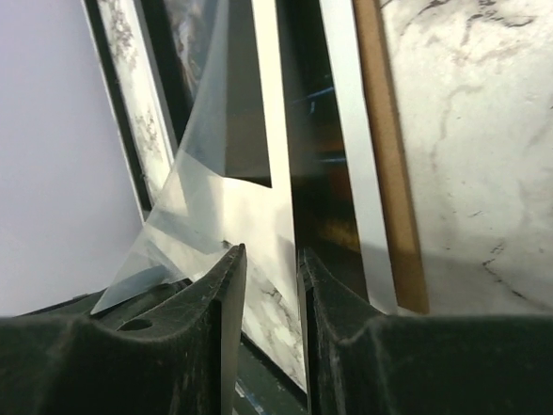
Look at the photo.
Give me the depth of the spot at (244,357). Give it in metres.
The spot at (244,357) sits about 0.355 metres away.
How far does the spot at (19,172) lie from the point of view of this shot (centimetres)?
69.6 centimetres.
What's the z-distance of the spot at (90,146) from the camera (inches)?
Close to 29.3 inches.
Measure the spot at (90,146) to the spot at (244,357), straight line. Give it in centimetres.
Around 58.2 centimetres.
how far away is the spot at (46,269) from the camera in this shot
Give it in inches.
Roughly 28.8 inches from the viewpoint.
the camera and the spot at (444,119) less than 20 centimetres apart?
Yes
